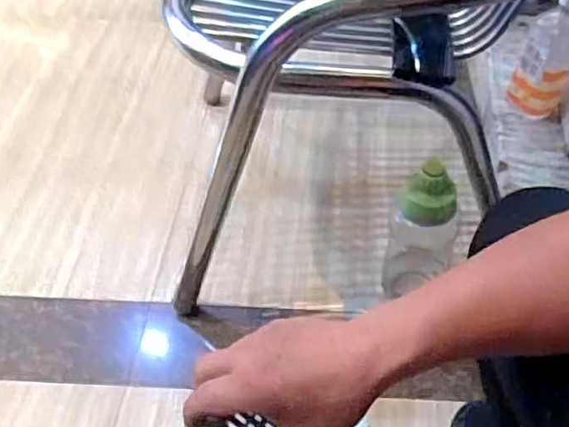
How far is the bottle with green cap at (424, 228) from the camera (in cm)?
91.8
